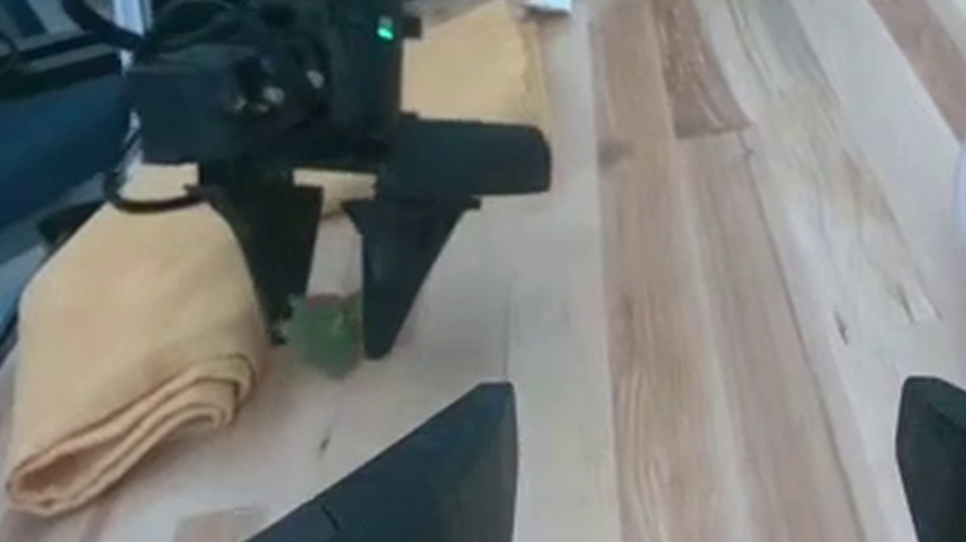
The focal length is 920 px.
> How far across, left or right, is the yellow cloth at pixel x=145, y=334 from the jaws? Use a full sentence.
Lining my fingers up with the yellow cloth at pixel x=145, y=334 takes a sideways move of 9.3 inches left.
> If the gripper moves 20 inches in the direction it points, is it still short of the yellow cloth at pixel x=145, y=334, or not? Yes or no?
No.
